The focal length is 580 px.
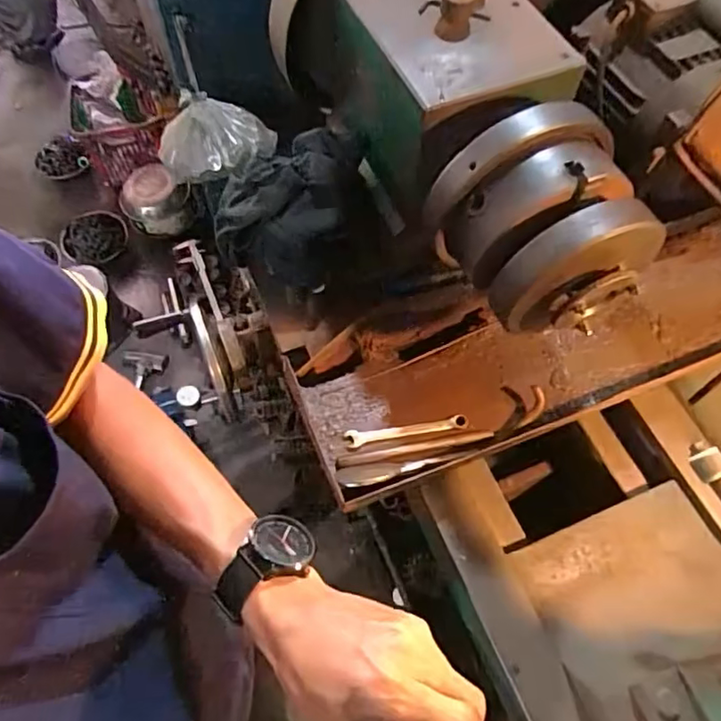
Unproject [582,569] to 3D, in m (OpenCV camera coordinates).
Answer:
(0.223, 0.211, 0.605)

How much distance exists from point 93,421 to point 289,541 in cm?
15.1

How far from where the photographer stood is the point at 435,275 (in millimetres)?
685

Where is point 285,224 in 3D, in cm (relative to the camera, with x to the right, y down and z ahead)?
(-8.4, -15.3, 63.5)

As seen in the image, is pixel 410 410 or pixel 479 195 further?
pixel 410 410

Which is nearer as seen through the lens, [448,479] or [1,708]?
[1,708]

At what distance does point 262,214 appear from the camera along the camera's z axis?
64.1 centimetres

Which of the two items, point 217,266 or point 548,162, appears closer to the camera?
point 548,162

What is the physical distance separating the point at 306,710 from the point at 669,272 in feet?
2.202

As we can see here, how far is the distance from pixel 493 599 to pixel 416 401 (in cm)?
20.9

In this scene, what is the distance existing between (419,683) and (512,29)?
0.551 meters

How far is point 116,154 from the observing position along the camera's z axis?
160.4 centimetres

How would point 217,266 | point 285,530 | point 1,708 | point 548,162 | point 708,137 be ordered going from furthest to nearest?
point 217,266, point 708,137, point 548,162, point 285,530, point 1,708

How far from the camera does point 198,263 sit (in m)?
1.523

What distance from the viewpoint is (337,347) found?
66.9 cm

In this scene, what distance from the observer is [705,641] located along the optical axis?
1.712 ft

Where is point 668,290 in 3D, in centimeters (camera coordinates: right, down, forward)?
(38.0, -8.8, 73.1)

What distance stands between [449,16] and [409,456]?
0.431 meters

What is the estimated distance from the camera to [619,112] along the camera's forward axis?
730 millimetres

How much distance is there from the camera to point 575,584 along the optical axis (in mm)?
601

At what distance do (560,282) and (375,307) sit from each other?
0.843ft

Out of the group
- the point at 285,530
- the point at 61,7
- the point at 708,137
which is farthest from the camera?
the point at 61,7

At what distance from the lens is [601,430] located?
66.7cm
